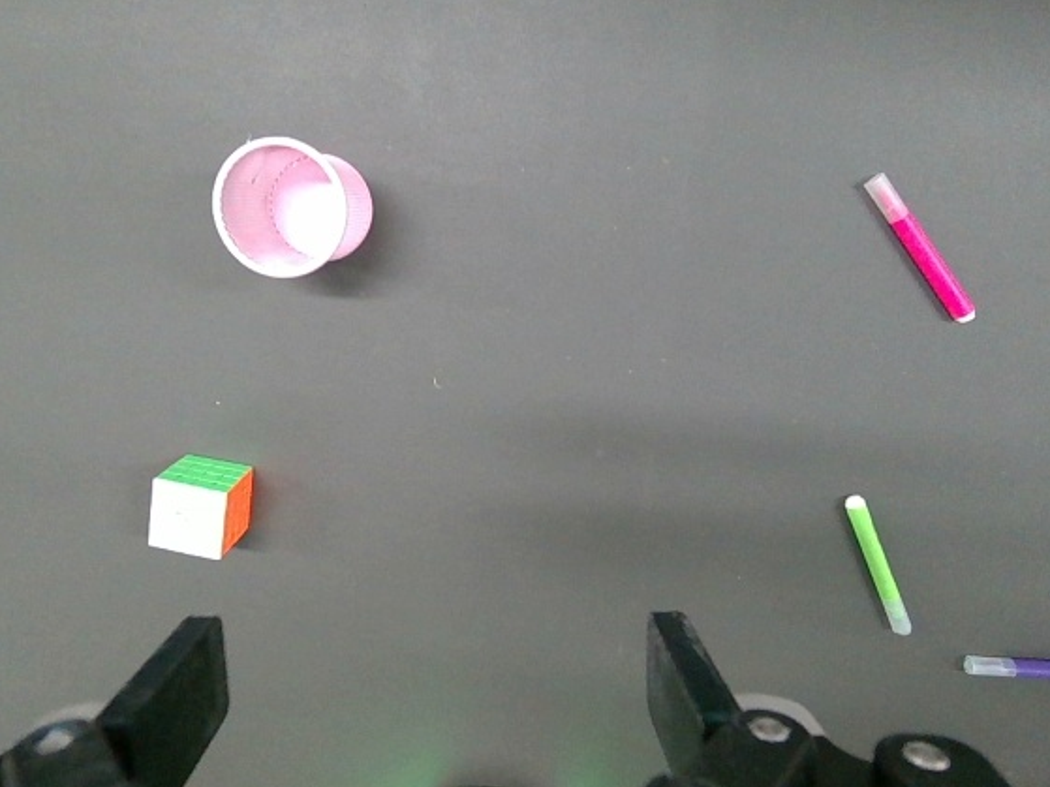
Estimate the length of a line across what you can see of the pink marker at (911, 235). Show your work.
Actual size ≈ 13.3 cm
Endpoints: (872, 177), (969, 320)
Size in pixels = √((969 - 872)² + (320 - 177)²) = 173 px
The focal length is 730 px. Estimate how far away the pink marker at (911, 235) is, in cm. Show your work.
Distance from the camera = focal length · actual size / size in pixels = 730 · 13.3 / 173 = 56.1 cm
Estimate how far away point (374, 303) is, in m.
0.586
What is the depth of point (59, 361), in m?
0.619
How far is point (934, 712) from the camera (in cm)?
63.8
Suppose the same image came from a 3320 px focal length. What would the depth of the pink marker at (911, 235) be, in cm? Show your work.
Distance from the camera = focal length · actual size / size in pixels = 3320 · 13.3 / 173 = 255.2 cm
